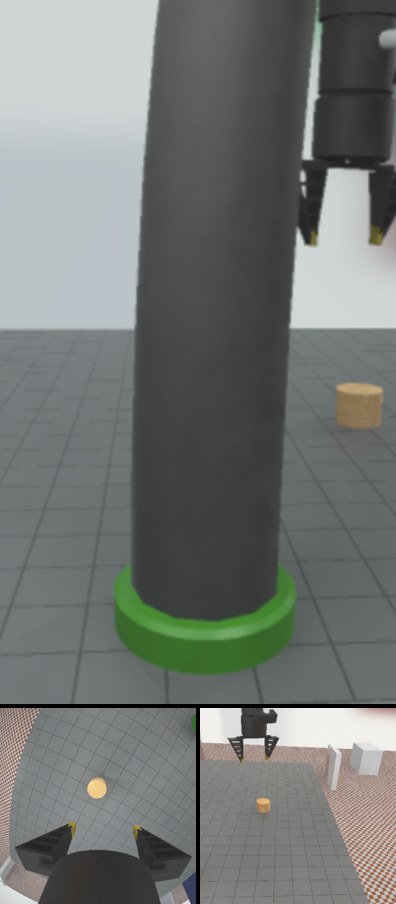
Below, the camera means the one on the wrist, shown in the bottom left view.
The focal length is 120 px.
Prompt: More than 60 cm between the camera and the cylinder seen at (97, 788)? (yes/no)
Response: No

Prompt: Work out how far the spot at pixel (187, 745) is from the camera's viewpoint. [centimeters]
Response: Approximately 22.9 cm

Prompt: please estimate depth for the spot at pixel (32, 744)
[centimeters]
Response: Approximately 25.9 cm

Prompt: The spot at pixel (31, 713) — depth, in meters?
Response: Approximately 0.910 m

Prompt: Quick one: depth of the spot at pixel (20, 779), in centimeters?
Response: Approximately 29.9 cm

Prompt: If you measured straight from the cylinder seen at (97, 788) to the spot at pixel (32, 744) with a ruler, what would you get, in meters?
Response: Approximately 0.210 m

